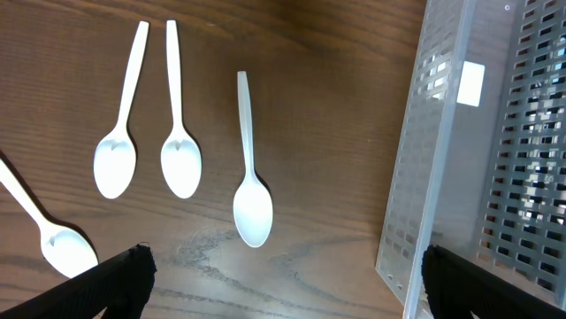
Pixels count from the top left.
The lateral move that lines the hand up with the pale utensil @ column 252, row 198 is 3.2 centimeters left.
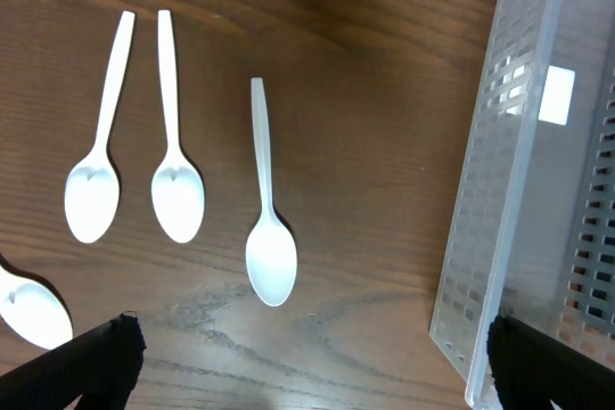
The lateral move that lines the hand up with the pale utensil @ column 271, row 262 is 3.1 centimeters left.
